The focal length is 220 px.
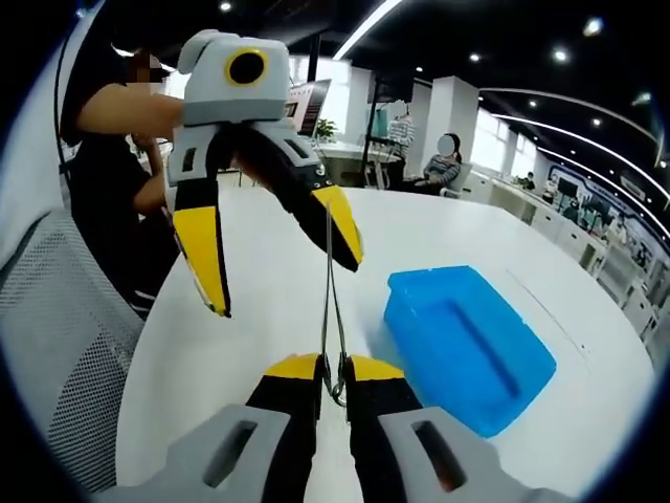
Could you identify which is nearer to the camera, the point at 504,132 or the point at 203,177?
the point at 203,177

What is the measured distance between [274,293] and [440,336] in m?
0.188

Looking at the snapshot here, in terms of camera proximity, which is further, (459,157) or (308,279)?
(459,157)

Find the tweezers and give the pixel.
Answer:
[328, 293]

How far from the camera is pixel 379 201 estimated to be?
576 millimetres

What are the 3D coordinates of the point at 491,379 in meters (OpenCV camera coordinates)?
(0.155, 0.124, 0.154)

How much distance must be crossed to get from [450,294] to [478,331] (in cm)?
6.0

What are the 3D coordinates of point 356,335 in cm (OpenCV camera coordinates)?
(1.9, 7.8, 20.4)

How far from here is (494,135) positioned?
366.9cm

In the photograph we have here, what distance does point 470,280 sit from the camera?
0.752 feet

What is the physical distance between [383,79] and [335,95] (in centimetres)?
254.1

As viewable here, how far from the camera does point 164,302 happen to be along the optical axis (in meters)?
0.195

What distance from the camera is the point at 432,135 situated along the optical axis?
3.565 m

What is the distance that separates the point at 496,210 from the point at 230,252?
1.035 m

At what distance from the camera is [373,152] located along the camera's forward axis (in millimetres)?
1984

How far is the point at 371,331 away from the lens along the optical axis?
0.210 m

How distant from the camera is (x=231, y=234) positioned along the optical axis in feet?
1.132

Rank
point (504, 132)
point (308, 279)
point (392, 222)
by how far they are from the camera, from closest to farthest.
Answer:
point (308, 279)
point (392, 222)
point (504, 132)
